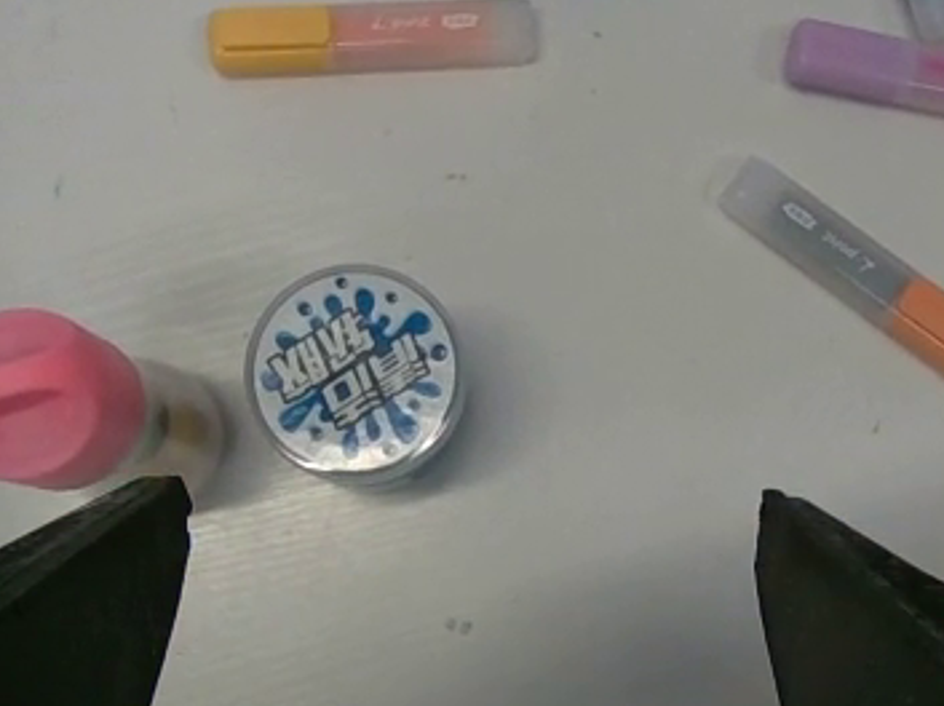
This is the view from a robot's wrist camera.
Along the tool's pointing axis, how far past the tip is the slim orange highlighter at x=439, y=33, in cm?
Roughly 25.7cm.

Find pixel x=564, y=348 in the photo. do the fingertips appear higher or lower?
Lower.

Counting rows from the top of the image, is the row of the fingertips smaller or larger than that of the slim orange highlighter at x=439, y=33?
Larger.

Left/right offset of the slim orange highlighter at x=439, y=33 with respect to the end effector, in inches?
0.8in to the left.

